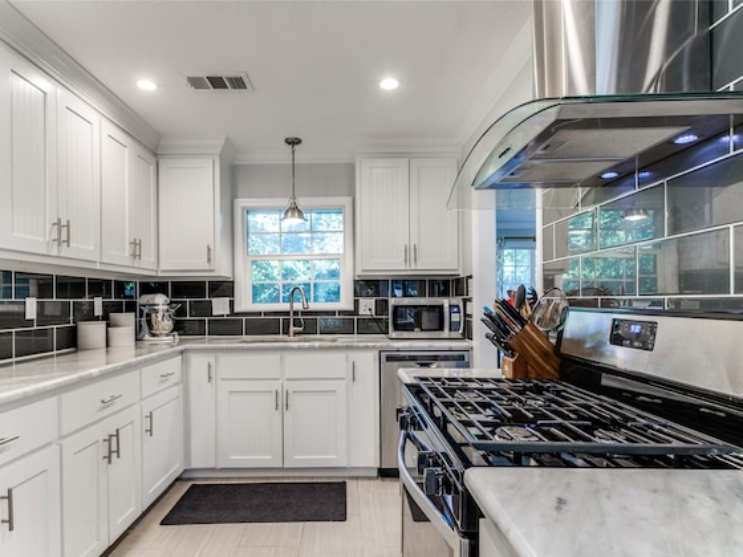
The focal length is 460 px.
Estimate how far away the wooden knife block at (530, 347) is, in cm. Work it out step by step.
Endpoints: (502, 361), (560, 361)
Actual size ≈ 19.7 cm
Size in the image = 560 - 502 = 58 px
Distance from the camera = focal length × actual size / size in the image = 460 × 19.7 / 58 = 156.2 cm
